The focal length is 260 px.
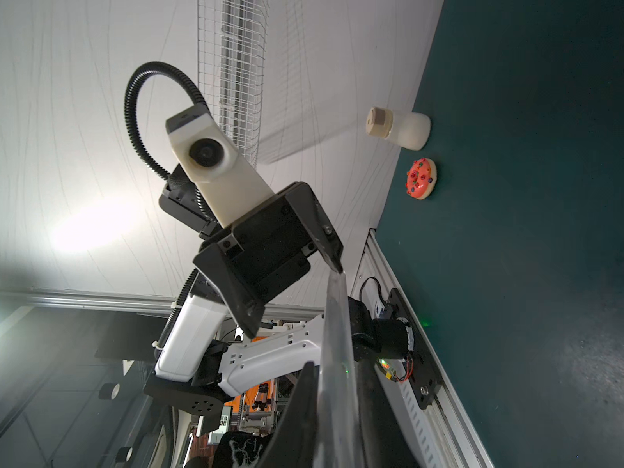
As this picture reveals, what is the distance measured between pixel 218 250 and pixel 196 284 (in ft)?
0.607

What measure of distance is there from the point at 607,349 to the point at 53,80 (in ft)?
2.871

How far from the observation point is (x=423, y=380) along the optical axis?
392 mm

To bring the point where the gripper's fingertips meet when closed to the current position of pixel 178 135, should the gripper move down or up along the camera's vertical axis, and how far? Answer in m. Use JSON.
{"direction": "up", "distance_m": 0.110}

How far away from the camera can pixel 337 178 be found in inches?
24.89

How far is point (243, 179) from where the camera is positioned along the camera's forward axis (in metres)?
0.206

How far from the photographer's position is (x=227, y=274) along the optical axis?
7.49 inches

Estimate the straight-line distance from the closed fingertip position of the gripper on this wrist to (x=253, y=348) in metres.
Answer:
0.374

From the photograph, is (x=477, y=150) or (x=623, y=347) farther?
(x=477, y=150)

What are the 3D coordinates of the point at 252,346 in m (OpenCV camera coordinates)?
(-0.095, 0.170, 0.441)

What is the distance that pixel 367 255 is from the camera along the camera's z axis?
2.282ft

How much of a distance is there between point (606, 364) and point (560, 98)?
226mm

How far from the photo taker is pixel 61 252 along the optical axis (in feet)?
2.326

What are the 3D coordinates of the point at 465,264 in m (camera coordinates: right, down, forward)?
(0.209, 0.039, 0.339)

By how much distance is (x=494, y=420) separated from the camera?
27.2cm

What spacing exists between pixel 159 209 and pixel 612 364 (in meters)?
0.774

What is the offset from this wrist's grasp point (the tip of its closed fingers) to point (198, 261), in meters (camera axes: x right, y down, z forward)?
(-0.087, -0.031, 0.094)

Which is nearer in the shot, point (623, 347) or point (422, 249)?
point (623, 347)

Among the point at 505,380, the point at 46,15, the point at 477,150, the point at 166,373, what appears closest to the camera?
the point at 505,380

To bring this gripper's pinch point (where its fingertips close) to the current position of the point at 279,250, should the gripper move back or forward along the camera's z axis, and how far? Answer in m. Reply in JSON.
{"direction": "forward", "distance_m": 0.117}

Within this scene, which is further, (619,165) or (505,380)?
(505,380)

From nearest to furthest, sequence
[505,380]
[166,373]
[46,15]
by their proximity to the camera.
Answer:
[505,380], [166,373], [46,15]

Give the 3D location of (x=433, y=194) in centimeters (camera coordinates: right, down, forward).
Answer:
(21.0, -6.3, 43.4)

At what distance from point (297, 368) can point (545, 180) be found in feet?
1.303

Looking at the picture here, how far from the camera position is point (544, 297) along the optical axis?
23.3cm

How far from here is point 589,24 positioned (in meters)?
0.217

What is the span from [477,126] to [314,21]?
361 mm
